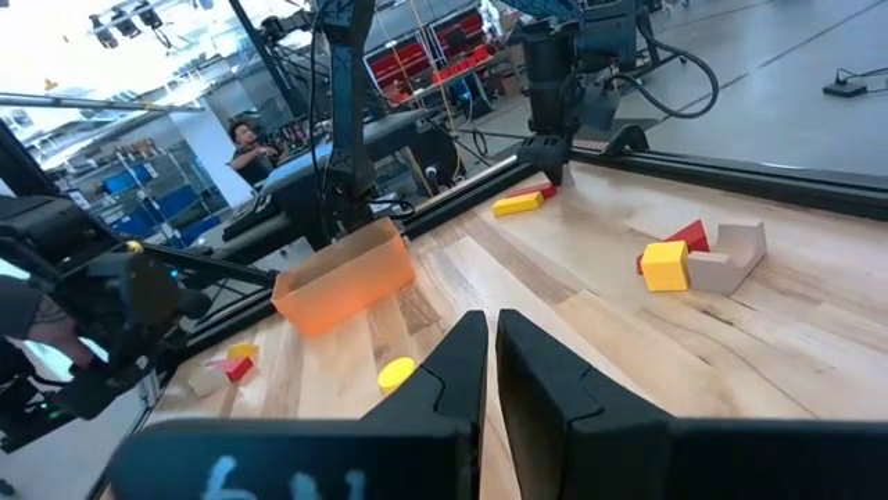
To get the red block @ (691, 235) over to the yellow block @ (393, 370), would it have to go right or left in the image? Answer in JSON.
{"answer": "left"}

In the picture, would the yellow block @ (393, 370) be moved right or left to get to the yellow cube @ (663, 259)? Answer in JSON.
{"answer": "right"}

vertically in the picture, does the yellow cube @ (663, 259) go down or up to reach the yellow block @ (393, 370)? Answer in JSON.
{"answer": "down"}

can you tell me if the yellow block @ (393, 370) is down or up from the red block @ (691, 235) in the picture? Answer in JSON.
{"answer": "down"}

